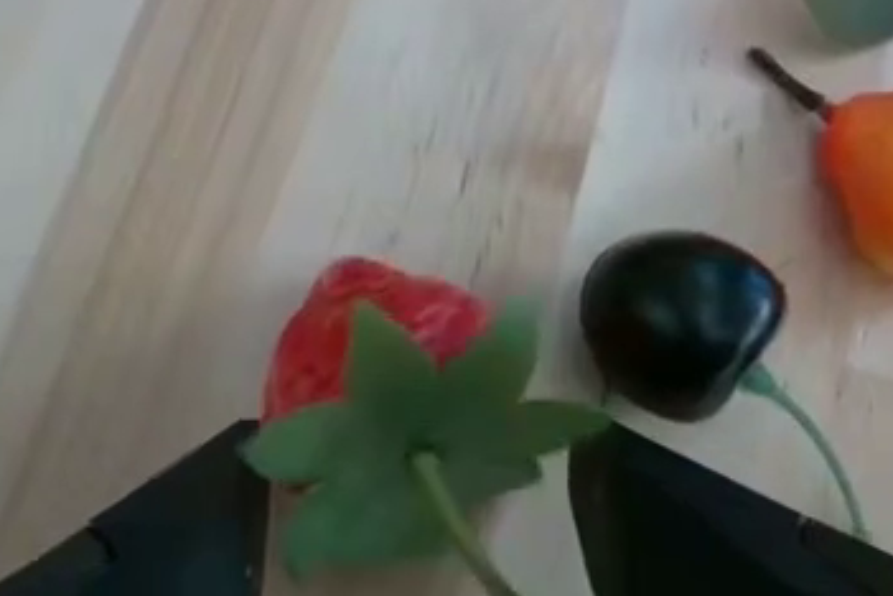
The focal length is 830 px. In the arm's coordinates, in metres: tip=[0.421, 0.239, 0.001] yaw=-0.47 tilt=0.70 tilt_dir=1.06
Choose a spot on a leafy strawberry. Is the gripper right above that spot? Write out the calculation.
Leafy strawberry: pixel (418, 444)
Going straight down, the gripper lands at: (438, 464)
Gap right in the picture ≈ -0.004 m
Gap up in the picture ≈ -0.001 m
Picture right, in the arm's axes = (cos(yaw), sin(yaw)) = (cos(-0.47), sin(-0.47)) = (0.892, -0.453)
Picture up, in the arm's axes = (-sin(yaw), cos(yaw)) = (0.453, 0.892)
Move = gap right × picture right + gap up × picture up = -0.004 × (0.892, -0.453) + (-0.001) × (0.453, 0.892) = (-0.004, 0.001) m
Target = tip + move = (0.421, 0.239) + (-0.004, 0.001) = (0.417, 0.240) m
Length of the move = √((-0.004)² + 0.001²) = 0.004 m
Lined up (within 0.02 m)? 0.004 < 0.02, so yes
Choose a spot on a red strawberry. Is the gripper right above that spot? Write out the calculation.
Red strawberry: pixel (433, 309)
Going straight down, the gripper lands at: (438, 464)
Gap right in the picture ≈ -0.002 m
Gap up in the picture ≈ 0.015 m
Picture right, in the arm's axes = (cos(yaw), sin(yaw)) = (cos(-0.47), sin(-0.47)) = (0.892, -0.453)
Picture up, in the arm's axes = (-sin(yaw), cos(yaw)) = (0.453, 0.892)
Move = gap right × picture right + gap up × picture up = -0.002 × (0.892, -0.453) + 0.015 × (0.453, 0.892) = (0.005, 0.014) m
Target = tip + move = (0.421, 0.239) + (0.005, 0.014) = (0.426, 0.253) m
Length of the move = √(0.005² + 0.014²) = 0.015 m
Lined up (within 0.02 m)? 0.015 < 0.02, so yes
